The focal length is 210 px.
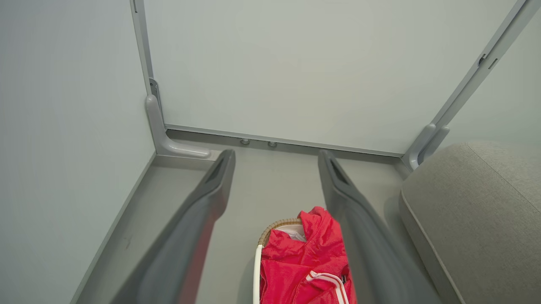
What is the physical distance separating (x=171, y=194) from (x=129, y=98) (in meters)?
0.298

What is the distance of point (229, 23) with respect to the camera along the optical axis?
516 millimetres

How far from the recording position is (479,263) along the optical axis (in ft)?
1.231

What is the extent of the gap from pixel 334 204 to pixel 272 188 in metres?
0.609

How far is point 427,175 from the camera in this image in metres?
0.534

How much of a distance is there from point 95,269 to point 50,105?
0.380 meters

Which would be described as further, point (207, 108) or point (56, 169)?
point (207, 108)

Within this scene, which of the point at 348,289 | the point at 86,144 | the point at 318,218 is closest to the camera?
the point at 86,144

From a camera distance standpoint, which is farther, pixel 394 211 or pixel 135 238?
pixel 394 211

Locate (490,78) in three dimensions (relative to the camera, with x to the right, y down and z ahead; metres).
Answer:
(0.729, -0.219, 0.643)

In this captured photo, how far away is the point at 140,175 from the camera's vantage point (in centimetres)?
51.8

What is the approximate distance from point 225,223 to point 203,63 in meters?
0.450

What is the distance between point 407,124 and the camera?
0.751m

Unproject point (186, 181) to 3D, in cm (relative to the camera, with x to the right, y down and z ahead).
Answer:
(-26.5, 11.6, 63.9)

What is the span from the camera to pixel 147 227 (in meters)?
0.511

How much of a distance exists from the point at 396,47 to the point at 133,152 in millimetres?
748

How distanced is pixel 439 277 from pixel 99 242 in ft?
2.444

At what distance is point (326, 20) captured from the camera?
524 mm

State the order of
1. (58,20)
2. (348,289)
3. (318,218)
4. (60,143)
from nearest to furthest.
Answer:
(58,20) < (60,143) < (348,289) < (318,218)

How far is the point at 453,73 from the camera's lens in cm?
63.1

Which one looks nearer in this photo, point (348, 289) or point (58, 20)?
point (58, 20)

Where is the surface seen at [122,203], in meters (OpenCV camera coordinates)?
(-0.334, 0.134, 0.449)

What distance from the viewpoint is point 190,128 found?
71.5cm
